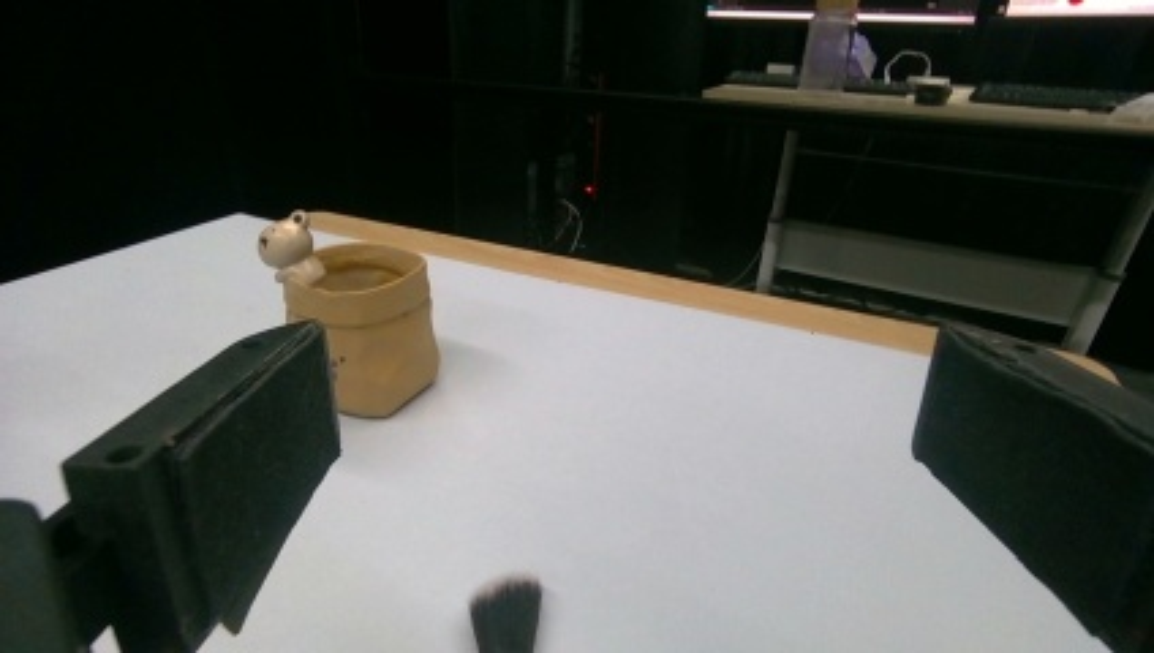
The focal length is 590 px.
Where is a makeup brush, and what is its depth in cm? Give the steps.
Position in the image: (507, 599)
Edges: (472, 613), (537, 613)
Apparent span = 537 - 472 = 65 px
Physical span ≈ 2.4 cm
Depth = focal length * physical span / apparent span = 590 * 2.4 / 65 = 21.8 cm
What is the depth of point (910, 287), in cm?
154.6
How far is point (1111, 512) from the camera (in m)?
0.064
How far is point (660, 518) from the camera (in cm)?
26.2
